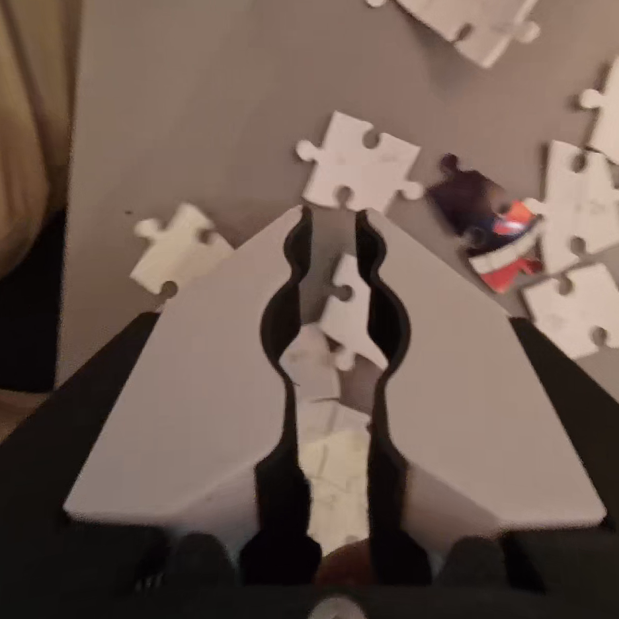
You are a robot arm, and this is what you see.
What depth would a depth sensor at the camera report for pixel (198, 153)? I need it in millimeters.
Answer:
168 mm
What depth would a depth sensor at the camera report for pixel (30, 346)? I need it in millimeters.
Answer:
343 mm
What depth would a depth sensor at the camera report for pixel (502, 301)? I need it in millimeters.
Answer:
167 mm
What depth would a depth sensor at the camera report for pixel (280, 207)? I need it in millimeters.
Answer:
169 mm
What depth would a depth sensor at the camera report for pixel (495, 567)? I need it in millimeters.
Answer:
60 mm
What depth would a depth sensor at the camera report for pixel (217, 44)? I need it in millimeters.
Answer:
161 mm
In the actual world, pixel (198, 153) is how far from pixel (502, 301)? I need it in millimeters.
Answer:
108 mm
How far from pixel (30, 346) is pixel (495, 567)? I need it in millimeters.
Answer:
342 mm
